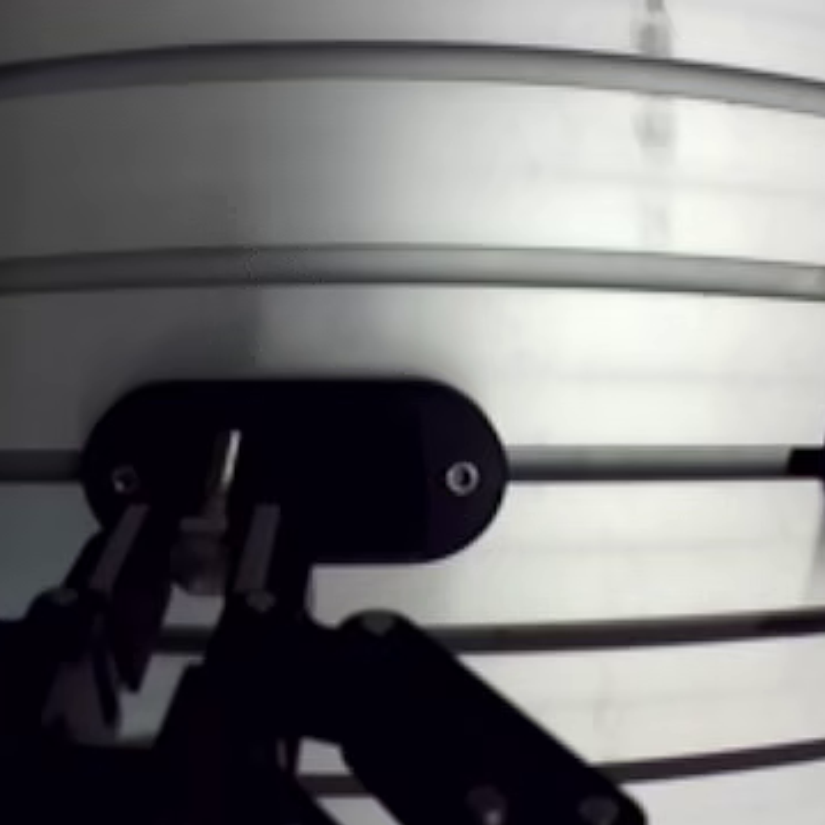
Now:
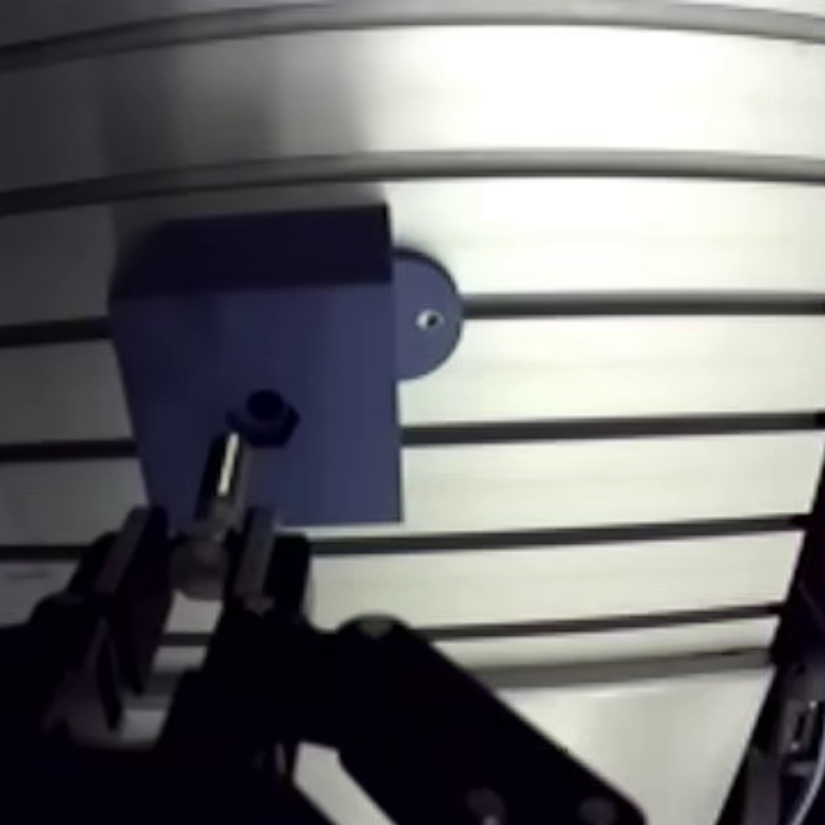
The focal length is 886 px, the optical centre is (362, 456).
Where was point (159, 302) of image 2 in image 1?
out of view
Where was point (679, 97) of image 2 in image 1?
out of view
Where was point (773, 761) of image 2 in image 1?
out of view
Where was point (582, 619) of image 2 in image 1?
out of view
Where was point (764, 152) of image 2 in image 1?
out of view
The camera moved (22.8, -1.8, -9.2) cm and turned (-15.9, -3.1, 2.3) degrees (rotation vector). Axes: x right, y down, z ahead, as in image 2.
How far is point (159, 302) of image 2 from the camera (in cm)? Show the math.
In image 1: out of view, so can't triangulate
Estimated depth ≈ 22.1 cm
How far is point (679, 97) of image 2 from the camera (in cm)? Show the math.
In image 1: out of view, so can't triangulate
Estimated depth ≈ 25.3 cm
